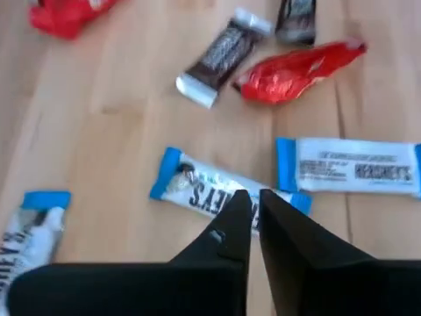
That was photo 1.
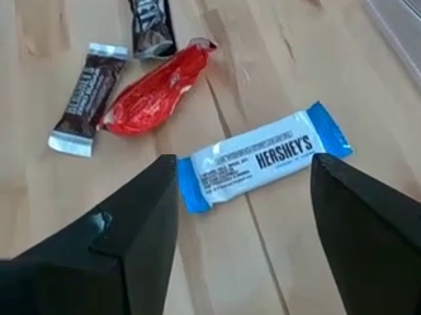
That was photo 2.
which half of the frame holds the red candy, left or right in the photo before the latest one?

Right.

